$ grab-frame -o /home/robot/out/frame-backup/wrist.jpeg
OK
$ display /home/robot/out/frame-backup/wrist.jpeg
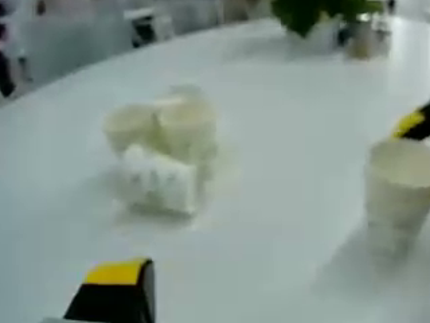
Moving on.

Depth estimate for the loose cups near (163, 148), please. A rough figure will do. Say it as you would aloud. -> Three hundred forty-one millimetres
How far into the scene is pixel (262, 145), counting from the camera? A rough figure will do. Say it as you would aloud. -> Four hundred twenty millimetres
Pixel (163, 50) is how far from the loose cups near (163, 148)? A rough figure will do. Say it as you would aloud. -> Eight hundred two millimetres
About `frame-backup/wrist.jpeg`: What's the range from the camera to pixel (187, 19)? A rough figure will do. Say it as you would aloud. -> Two thousand five hundred sixty-nine millimetres
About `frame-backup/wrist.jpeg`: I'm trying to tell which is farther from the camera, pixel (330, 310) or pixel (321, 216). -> Pixel (321, 216)
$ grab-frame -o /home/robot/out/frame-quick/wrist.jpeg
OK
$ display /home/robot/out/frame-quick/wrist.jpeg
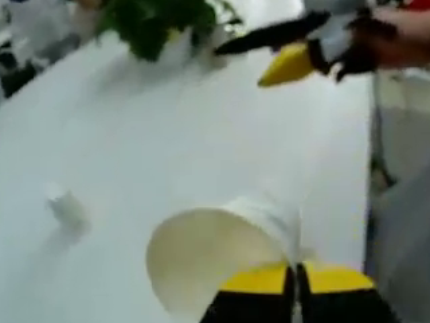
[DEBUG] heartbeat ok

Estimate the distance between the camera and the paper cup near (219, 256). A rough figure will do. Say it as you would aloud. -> One hundred eleven millimetres
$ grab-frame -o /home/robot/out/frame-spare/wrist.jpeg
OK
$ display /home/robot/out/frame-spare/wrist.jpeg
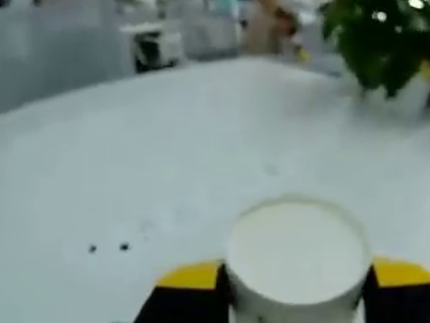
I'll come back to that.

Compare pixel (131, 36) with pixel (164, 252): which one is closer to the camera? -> Pixel (164, 252)
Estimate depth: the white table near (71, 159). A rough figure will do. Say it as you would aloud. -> Four hundred six millimetres
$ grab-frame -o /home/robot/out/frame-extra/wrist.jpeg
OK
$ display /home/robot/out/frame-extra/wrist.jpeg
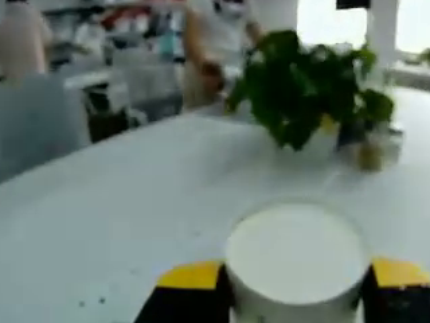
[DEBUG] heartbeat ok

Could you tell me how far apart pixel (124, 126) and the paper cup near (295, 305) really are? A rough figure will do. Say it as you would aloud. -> Two thousand five hundred forty-two millimetres
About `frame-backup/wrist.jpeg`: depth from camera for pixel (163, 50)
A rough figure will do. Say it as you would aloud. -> One thousand twenty-two millimetres
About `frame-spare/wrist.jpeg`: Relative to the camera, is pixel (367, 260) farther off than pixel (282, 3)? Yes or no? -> No
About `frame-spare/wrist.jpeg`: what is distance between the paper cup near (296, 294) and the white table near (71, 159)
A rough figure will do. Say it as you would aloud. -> Four hundred twelve millimetres
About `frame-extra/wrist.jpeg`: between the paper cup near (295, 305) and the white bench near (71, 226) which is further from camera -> The white bench
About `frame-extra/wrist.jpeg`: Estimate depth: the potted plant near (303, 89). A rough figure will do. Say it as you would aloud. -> Five hundred seventeen millimetres
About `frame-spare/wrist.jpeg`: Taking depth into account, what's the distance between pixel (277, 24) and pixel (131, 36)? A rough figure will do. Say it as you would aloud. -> One thousand nine hundred forty-seven millimetres
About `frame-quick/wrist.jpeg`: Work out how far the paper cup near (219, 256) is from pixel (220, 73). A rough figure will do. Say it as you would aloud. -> Seven hundred eleven millimetres
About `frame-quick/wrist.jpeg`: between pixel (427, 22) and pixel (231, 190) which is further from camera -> Pixel (231, 190)
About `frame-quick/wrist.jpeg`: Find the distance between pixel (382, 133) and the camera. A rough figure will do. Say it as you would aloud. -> Nine hundred ninety-one millimetres
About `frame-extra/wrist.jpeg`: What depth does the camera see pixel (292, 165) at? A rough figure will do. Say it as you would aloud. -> Six hundred seventy-five millimetres
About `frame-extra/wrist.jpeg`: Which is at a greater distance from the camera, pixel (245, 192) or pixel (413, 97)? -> Pixel (413, 97)
